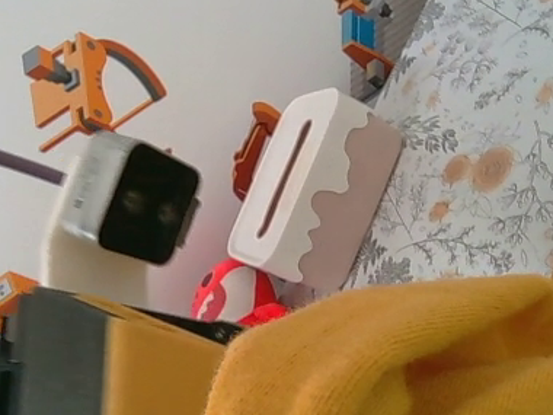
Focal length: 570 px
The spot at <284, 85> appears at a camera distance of 714 millimeters.
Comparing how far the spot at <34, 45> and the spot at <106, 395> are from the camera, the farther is the spot at <34, 45>.
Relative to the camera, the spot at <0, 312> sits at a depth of 636 millimeters.
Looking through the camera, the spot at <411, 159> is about 566 millimeters away.
